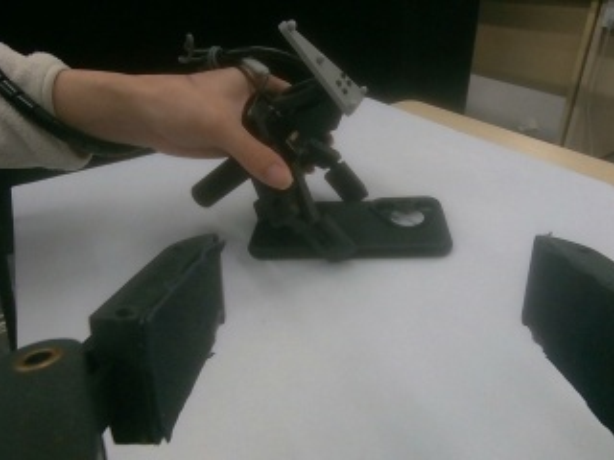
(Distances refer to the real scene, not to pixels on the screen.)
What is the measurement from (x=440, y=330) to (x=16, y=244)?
37.4 cm

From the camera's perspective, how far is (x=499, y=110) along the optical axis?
2.395 m

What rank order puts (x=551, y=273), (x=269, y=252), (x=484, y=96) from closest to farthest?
(x=551, y=273), (x=269, y=252), (x=484, y=96)

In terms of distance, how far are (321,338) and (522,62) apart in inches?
72.64

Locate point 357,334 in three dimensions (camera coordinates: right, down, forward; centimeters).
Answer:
(3.3, 6.7, 26.4)

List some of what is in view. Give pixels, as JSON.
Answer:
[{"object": "case", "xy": [354, 230]}]

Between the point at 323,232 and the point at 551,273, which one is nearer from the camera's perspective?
the point at 551,273

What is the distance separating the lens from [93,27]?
871mm

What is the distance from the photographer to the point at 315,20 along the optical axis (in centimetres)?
129.2

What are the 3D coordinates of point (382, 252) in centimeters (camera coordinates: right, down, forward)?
(6.0, 1.7, 32.5)

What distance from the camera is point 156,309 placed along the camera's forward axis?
0.068 metres

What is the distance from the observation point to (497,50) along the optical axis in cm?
175.8

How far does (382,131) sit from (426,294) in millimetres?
312

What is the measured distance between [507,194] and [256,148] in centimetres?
25.1

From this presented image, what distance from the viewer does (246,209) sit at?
0.411 metres

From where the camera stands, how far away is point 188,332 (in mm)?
79

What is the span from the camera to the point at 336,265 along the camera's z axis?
12.82 inches

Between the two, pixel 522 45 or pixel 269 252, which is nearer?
pixel 269 252
